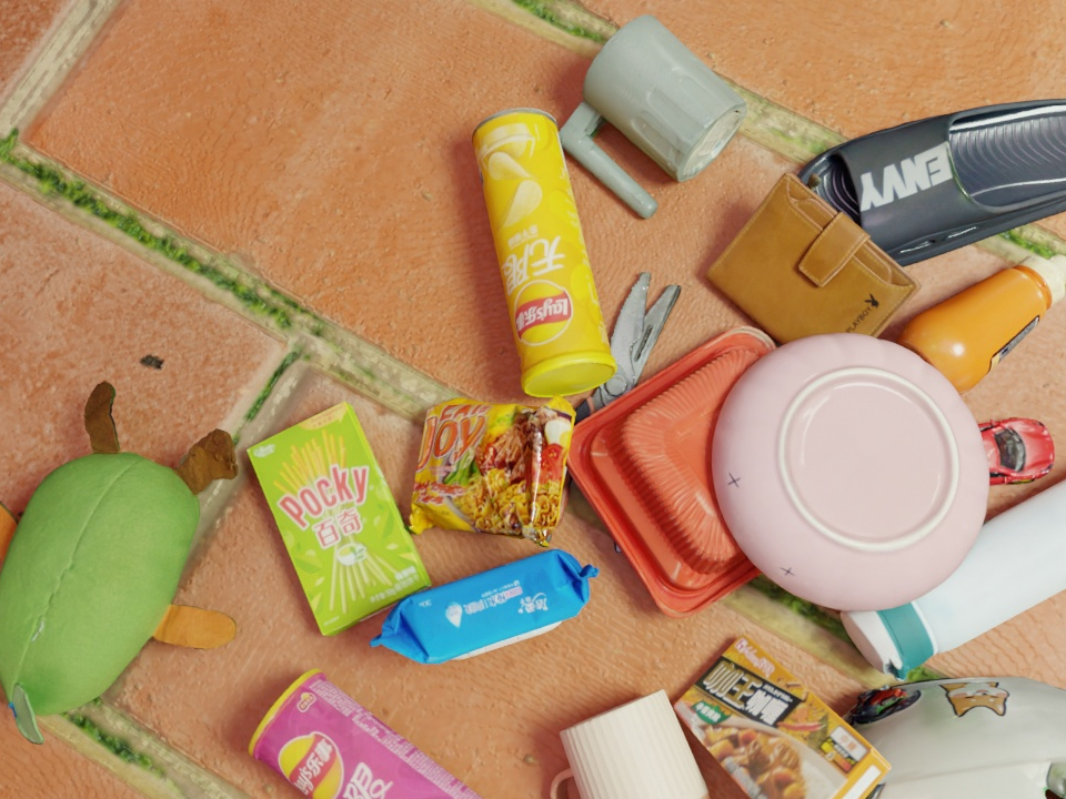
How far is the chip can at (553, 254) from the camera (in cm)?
76.9
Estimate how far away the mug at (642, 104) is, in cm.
79.8
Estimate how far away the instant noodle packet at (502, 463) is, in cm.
73.9
